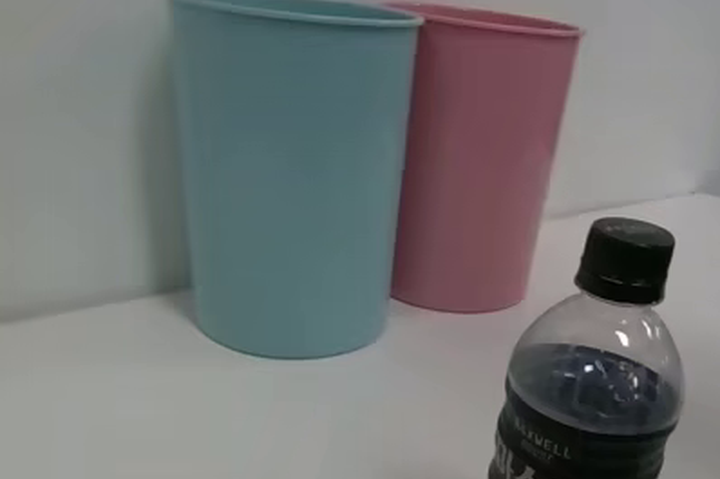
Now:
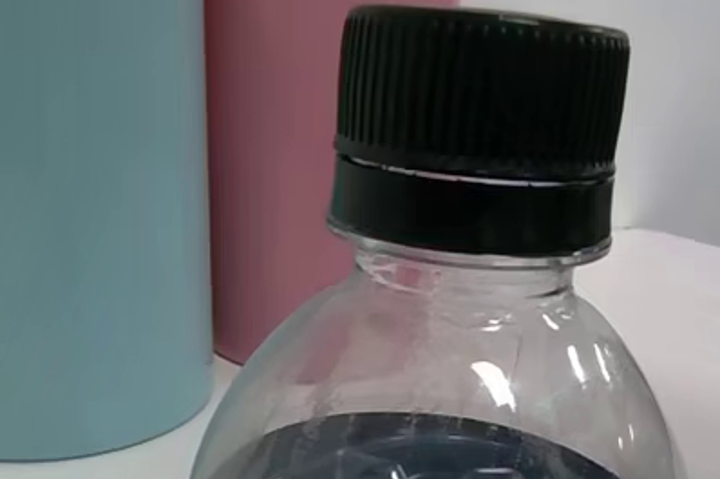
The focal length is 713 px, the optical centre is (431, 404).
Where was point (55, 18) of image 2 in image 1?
[342, 95]
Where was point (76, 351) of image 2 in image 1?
[322, 293]
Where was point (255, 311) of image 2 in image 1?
[414, 266]
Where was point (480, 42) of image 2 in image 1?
[630, 237]
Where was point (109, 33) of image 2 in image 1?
[368, 100]
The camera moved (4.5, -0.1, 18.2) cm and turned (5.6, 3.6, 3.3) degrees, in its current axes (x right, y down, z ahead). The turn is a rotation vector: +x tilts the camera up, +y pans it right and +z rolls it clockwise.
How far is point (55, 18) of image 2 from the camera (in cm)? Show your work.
In image 1: (342, 95)
Lens distortion: small
With the camera's turn undone = (342, 95) rotated by (-5.6, -3.6, -3.3) degrees = (285, 179)
Disparity in x = 285 - 55 = 230 px
Pixels from centre = 285 - 431 = -146 px
Depth = (focal length * move right - pixels from centre * move ahead) / disparity = (713 * 4.5 - (-146) * 18.2) / 230 = (3208.5 - (-2657.2)) / 230 = 5865.7 / 230 = 25.5 cm
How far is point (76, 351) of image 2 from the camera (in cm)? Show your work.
In image 1: (322, 293)
Lens distortion: small
With the camera's turn undone = (322, 293) rotated by (-5.6, -3.6, -3.3) degrees = (273, 370)
Disparity in x = 273 - 76 = 197 px
Pixels from centre = 273 - 431 = -158 px
Depth = (focal length * move right - pixels from centre * move ahead) / disparity = (713 * 4.5 - (-158) * 18.2) / 197 = (3208.5 - (-2875.6)) / 197 = 6084.1 / 197 = 30.9 cm
